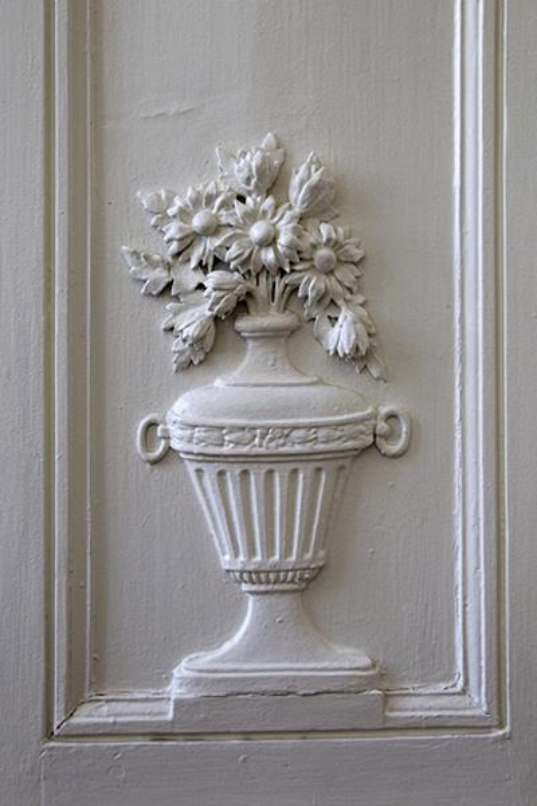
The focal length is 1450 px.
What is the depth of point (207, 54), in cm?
71.9
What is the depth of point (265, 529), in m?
0.715
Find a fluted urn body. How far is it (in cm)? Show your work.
Position in the image: (271, 512)
Edge pixels: (266, 316), (277, 692)
Size in the image = sqrt((277 - 266)^2 + (692 - 316)^2) = 376 px
Physical size ≈ 18.6 cm
Depth = focal length * physical size / size in the image = 1450 * 18.6 / 376 = 71.7 cm
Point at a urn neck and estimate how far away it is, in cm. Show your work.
Position in the image: (266, 351)
Edge pixels: (265, 384), (269, 313)
Size in the image = sqrt((269 - 265)^2 + (384 - 313)^2) = 71 px
Physical size ≈ 3.5 cm
Depth = focal length * physical size / size in the image = 1450 * 3.5 / 71 = 71.5 cm
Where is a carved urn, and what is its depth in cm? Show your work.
Position in the image: (265, 410)
Edge pixels: (249, 152), (285, 692)
Size in the image = sqrt((285 - 249)^2 + (692 - 152)^2) = 541 px
Physical size ≈ 26.8 cm
Depth = focal length * physical size / size in the image = 1450 * 26.8 / 541 = 71.8 cm
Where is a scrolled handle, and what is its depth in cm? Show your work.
Position in the image: (388, 430)
Edge pixels: (391, 458), (392, 406)
Size in the image = sqrt((392 - 391)^2 + (458 - 406)^2) = 52 px
Physical size ≈ 2.6 cm
Depth = focal length * physical size / size in the image = 1450 * 2.6 / 52 = 72.5 cm
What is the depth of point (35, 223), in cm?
71.2
